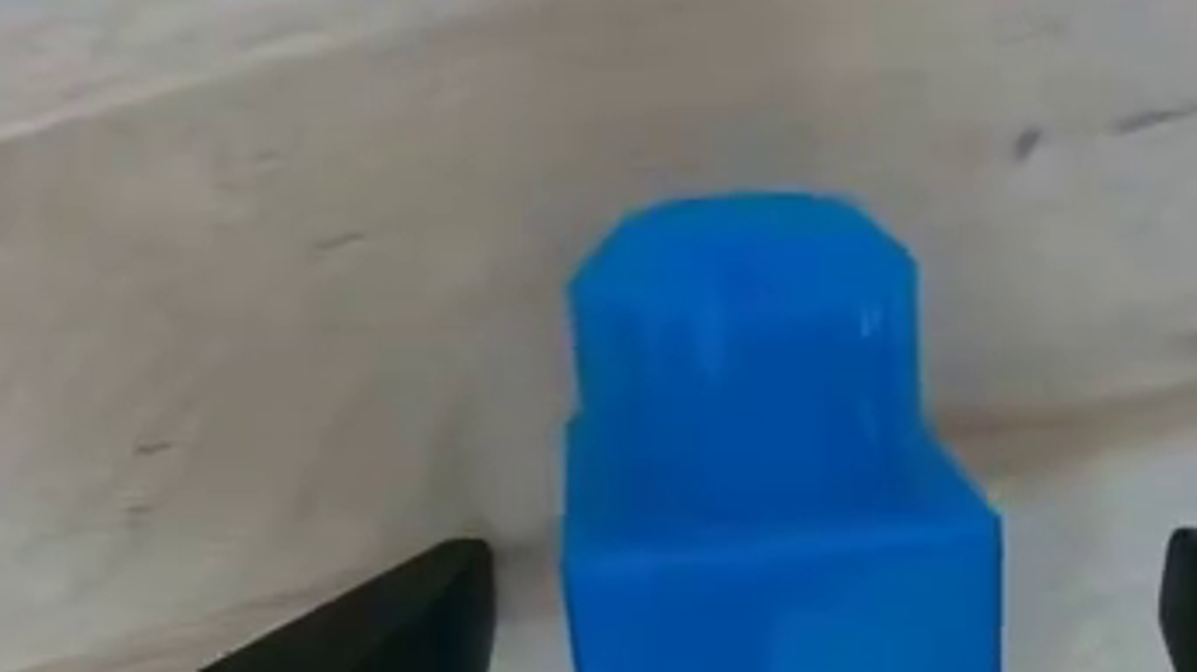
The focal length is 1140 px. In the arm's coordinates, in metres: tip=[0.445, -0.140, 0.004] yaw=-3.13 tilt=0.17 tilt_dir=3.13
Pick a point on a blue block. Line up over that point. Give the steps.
Blue block: at (778, 607)
Where the gripper would land: (821, 569)
Gap right in the image ≈ -0.009 m
Gap up in the image ≈ 0.010 m, ignoring height (the point only appears below the landing spot because of the viewpoint)
Image right, in the arm's axes = (cos(yaw), sin(yaw)) = (cos(-3.13), sin(-3.13)) = (-1.000, -0.012)
Image up, in the arm's axes = (-sin(yaw), cos(yaw)) = (0.012, -1.000)
Move = gap right × image right + gap up × image up = -0.009 × (-1.000, -0.012) + 0.010 × (0.012, -1.000) = (0.009, -0.010) m
Goal = tip + move = (0.445, -0.140) + (0.009, -0.010) = (0.454, -0.150) m
Length of the move = √(0.009² + (-0.010)²) = 0.013 m
Already lined up (within 0.02 m)? 0.013 < 0.02, so yes
